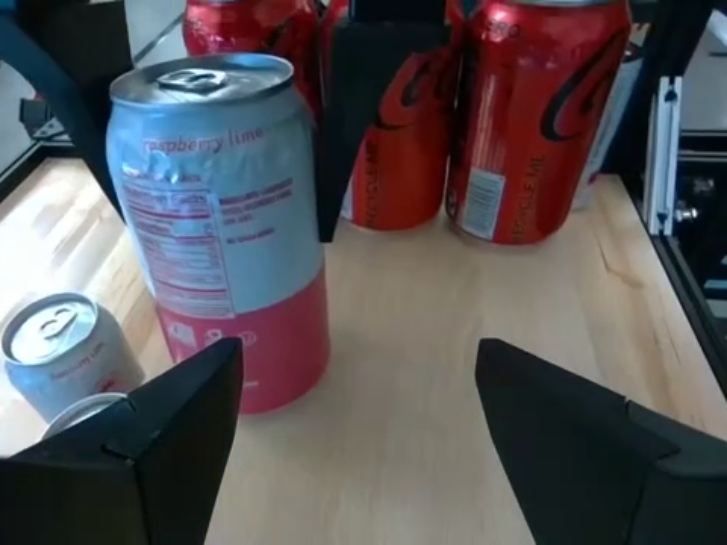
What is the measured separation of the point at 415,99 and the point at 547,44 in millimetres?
56

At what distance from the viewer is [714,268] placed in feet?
2.113

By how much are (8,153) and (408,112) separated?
2.949 m

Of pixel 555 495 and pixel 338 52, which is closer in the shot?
pixel 555 495

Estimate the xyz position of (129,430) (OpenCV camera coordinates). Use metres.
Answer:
(-0.031, 0.021, 0.061)

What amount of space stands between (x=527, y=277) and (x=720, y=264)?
521 mm

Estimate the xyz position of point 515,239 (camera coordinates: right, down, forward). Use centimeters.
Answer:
(7.7, -1.7, 25.7)

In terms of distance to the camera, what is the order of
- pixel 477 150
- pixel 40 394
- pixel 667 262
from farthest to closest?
pixel 667 262, pixel 40 394, pixel 477 150

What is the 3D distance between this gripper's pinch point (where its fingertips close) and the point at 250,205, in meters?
0.056

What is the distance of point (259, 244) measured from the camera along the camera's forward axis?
0.468ft

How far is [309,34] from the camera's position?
226mm

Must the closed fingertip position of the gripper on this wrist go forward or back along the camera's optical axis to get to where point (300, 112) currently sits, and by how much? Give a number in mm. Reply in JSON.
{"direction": "forward", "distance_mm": 31}

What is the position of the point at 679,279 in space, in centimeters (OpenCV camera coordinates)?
(28.2, 0.6, 46.3)

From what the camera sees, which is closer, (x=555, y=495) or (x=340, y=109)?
(x=555, y=495)

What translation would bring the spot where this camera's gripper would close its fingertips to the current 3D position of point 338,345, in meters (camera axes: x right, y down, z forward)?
(-0.012, 0.014, 0.115)

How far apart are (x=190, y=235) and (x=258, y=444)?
96 mm

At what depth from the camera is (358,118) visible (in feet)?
0.457

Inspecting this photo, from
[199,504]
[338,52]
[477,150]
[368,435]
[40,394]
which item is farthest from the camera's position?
[40,394]

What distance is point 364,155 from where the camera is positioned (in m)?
0.241

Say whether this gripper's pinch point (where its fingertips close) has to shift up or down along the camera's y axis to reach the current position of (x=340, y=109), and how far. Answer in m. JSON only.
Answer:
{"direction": "up", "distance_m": 0.065}

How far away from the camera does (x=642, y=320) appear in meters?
0.427

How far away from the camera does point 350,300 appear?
245 mm

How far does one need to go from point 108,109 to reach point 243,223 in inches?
2.39

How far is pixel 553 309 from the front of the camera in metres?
0.242

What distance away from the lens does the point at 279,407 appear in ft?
0.661

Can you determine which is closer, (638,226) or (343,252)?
(343,252)

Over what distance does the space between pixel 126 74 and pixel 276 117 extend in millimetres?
54
